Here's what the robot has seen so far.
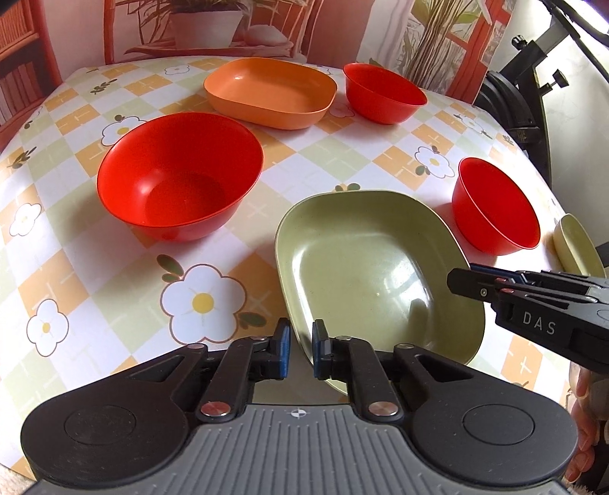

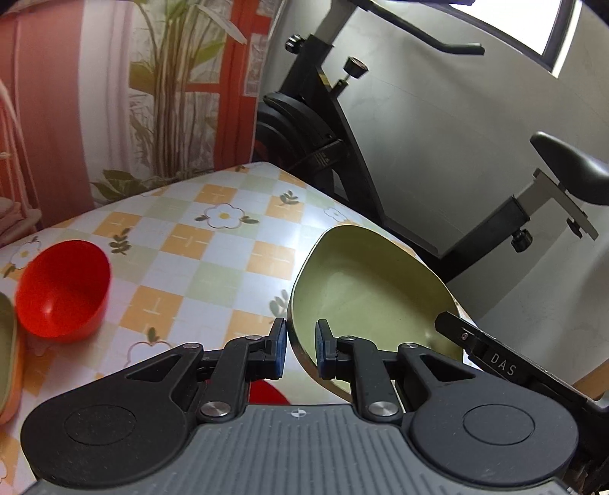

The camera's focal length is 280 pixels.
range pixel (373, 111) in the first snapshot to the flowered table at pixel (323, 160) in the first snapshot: 4.4 inches
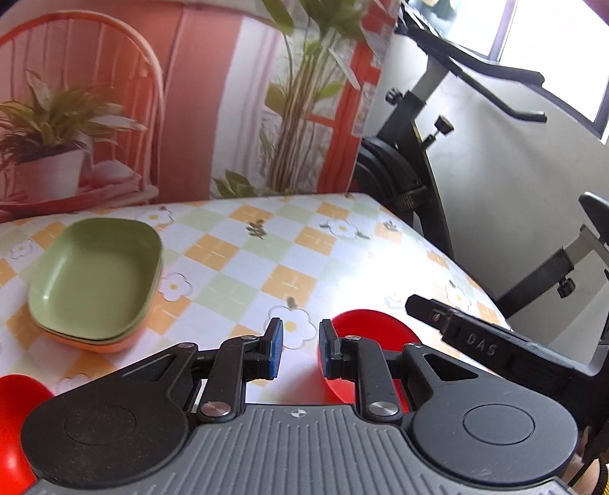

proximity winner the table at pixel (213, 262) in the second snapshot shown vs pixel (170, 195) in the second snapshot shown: The table at pixel (213, 262) in the second snapshot shown
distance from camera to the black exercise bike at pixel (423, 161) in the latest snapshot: 27.5 inches
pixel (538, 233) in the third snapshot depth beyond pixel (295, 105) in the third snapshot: 5.9 inches
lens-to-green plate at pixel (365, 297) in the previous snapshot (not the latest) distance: 8.3 inches
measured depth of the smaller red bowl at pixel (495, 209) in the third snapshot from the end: 10.7 inches
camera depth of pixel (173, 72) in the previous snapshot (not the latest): 15.7 inches
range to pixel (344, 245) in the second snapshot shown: 8.5 inches
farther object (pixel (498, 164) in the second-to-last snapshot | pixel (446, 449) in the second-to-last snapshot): Pixel (498, 164) in the second-to-last snapshot
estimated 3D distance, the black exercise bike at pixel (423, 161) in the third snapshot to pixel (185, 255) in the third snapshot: 26.0 inches
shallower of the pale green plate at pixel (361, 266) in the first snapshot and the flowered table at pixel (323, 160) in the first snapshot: The pale green plate
